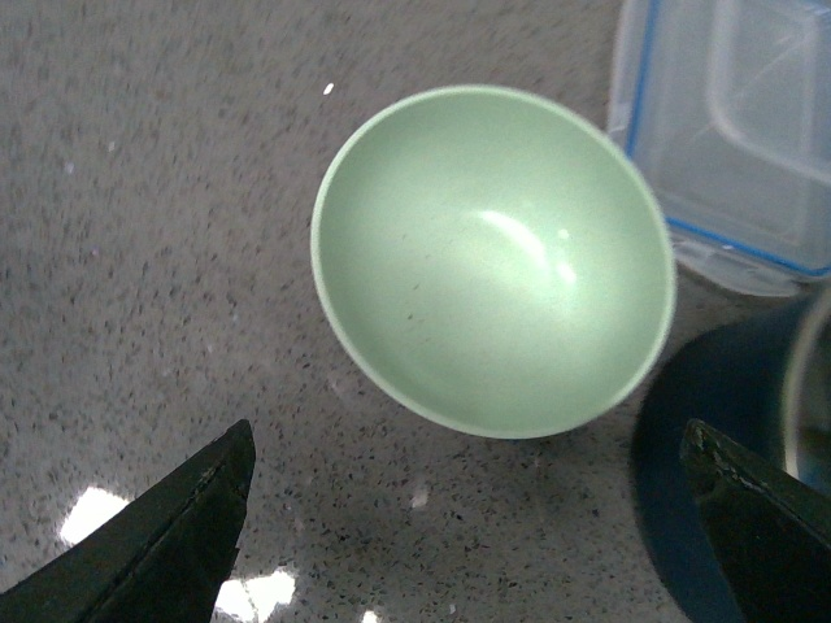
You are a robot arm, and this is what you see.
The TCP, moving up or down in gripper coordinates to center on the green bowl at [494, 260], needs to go 2.3 centimetres down.
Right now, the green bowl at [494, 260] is 14.1 centimetres from the gripper tips.
